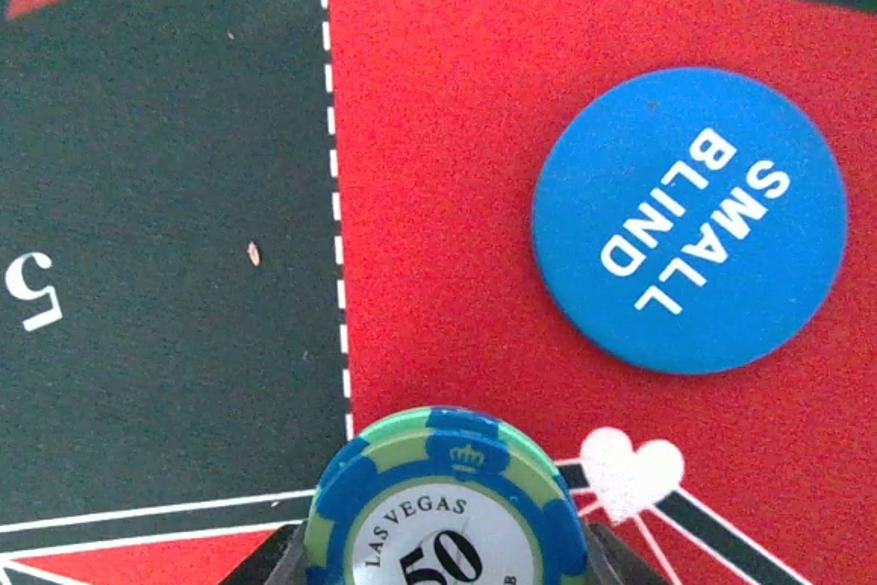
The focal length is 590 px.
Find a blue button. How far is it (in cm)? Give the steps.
Location: (688, 206)
Edge pixels: (533, 221), (845, 221)
Apparent size = 845 - 533 = 312 px
Physical size ~ 4.9 cm
Distance from the camera = focal length * physical size / apparent size = 590 * 4.9 / 312 = 9.3 cm
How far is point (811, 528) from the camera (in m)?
0.094
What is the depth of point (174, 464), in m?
0.103
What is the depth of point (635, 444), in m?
0.097
